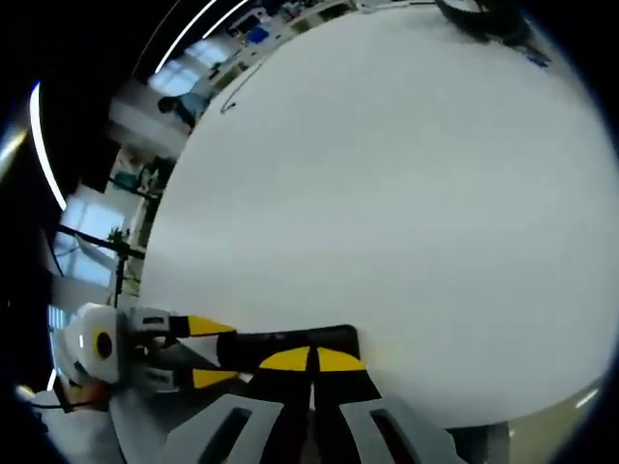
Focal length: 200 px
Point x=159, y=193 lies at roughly 66.4 inches from the camera.
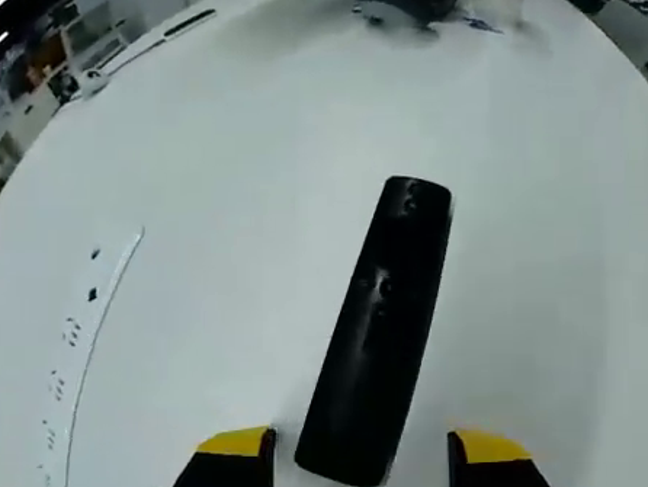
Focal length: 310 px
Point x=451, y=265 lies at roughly 6.0 inches from the camera.
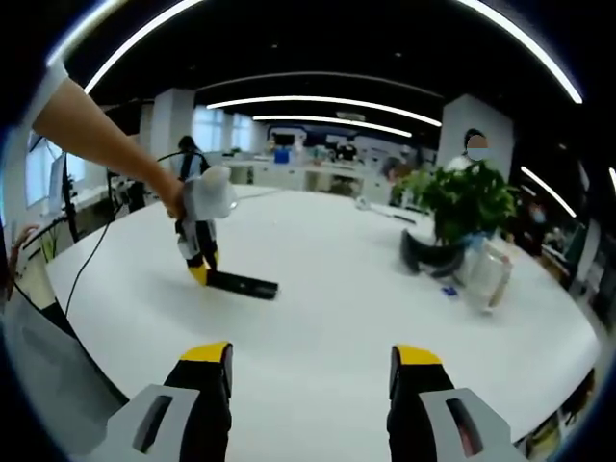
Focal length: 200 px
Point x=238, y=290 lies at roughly 13.0 inches from the camera.
